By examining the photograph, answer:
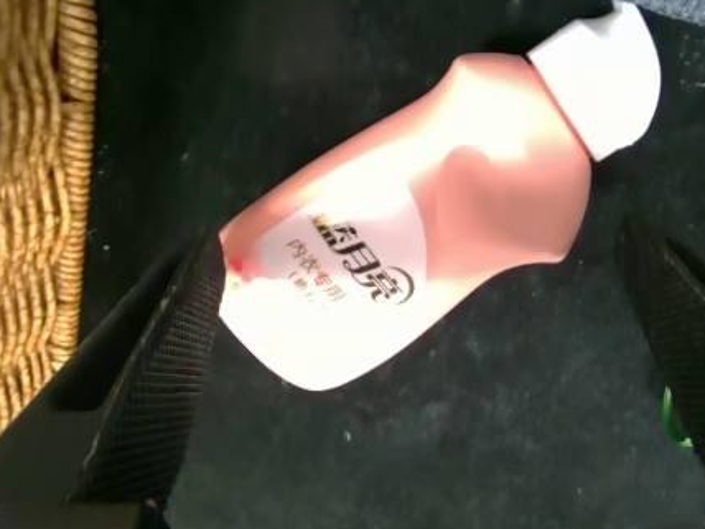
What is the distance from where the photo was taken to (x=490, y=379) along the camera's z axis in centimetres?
16.1

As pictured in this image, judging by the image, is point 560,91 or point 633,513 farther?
point 633,513

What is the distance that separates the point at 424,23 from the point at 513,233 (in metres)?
0.05

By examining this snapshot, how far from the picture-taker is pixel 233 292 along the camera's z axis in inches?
5.20

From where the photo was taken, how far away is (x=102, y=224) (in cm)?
16.5

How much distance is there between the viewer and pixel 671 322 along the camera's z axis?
96mm

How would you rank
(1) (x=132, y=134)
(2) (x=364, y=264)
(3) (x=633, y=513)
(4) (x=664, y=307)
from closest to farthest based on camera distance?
1. (4) (x=664, y=307)
2. (2) (x=364, y=264)
3. (1) (x=132, y=134)
4. (3) (x=633, y=513)

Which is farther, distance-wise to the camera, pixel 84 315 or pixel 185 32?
pixel 84 315

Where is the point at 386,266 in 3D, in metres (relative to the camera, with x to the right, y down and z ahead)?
(0.008, 0.000, 0.119)

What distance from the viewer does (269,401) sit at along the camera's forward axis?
0.18 metres

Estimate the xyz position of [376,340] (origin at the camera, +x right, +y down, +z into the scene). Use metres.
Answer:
(0.006, 0.018, 0.131)

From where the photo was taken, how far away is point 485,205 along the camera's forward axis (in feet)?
0.37

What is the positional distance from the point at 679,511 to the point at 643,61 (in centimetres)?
14.9

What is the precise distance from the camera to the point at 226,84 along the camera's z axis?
0.14 m

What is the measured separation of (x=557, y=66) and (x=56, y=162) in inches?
5.05

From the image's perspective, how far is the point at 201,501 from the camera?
21.5cm

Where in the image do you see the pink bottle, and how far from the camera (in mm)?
(412, 231), 114 mm
